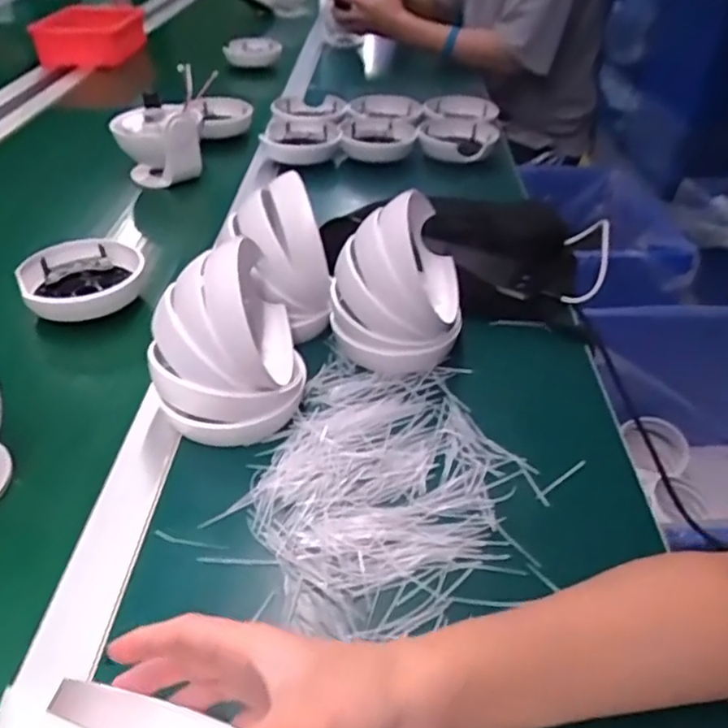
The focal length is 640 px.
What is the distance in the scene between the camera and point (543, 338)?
2.031 feet

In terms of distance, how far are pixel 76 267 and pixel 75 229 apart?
18.13 inches

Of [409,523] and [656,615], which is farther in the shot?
[409,523]

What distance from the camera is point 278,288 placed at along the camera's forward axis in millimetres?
547

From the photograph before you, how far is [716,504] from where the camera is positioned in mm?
1088

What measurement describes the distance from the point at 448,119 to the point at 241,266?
24.19 inches

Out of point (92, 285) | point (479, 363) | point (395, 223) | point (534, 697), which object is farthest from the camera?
point (92, 285)

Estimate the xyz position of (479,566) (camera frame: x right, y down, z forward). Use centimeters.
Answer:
(7.5, 13.1, 41.4)

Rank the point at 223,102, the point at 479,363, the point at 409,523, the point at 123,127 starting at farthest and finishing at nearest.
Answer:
the point at 223,102, the point at 123,127, the point at 479,363, the point at 409,523

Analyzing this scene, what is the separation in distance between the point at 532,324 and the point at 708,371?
512 millimetres

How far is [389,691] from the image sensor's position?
0.253 metres

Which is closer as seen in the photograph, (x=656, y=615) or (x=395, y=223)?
(x=656, y=615)

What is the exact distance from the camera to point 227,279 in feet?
1.456

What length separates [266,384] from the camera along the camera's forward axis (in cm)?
46.7

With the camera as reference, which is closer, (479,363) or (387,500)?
(387,500)

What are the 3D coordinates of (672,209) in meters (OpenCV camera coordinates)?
(0.954, -0.479, 1.983)

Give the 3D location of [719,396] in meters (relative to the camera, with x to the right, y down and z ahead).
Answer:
(0.556, 0.050, 1.003)

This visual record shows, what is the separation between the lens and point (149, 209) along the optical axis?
88.5cm

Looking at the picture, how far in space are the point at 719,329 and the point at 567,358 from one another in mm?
490

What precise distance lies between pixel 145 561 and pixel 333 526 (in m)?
0.122

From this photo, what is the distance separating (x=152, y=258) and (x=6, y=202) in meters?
0.374

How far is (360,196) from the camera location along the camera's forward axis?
3.234 feet

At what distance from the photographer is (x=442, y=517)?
1.445ft
